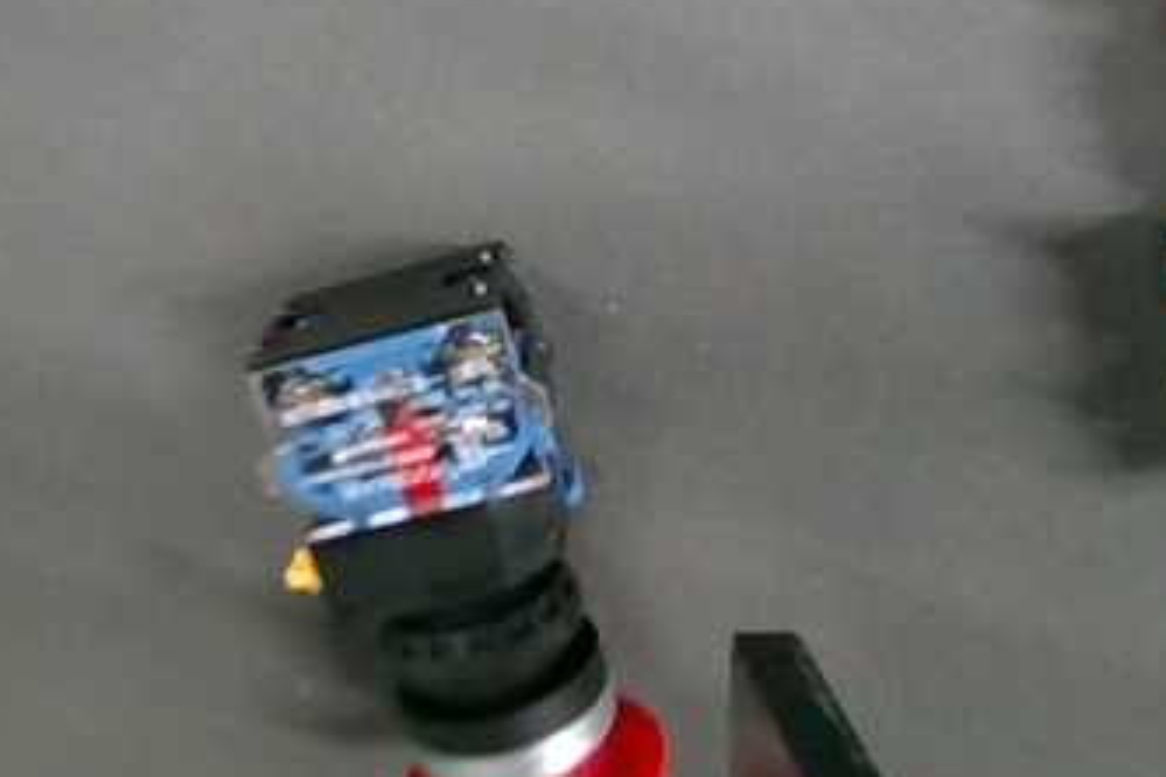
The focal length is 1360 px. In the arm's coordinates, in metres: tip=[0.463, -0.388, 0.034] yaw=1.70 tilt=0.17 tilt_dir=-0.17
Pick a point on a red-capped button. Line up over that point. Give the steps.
Red-capped button: at (439, 537)
Going straight down, the gripper lands at: (367, 672)
Offset right in the picture ≈ 0.010 m
Offset up in the picture ≈ 0.022 m
Picture right, in the arm's axes = (cos(yaw), sin(yaw)) = (cos(1.70), sin(1.70)) = (-0.129, 0.992)
Picture up, in the arm's axes = (-sin(yaw), cos(yaw)) = (-0.992, -0.129)
Move = offset right × picture right + offset up × picture up = 0.010 × (-0.129, 0.992) + 0.022 × (-0.992, -0.129) = (-0.023, 0.007) m
Goal = tip + move = (0.463, -0.388) + (-0.023, 0.007) = (0.440, -0.381) m
Distance to move = √((-0.023)² + 0.007²) = 0.024 m
Lined up before the move (within 0.02 m)? 0.024 ≥ 0.02, so no
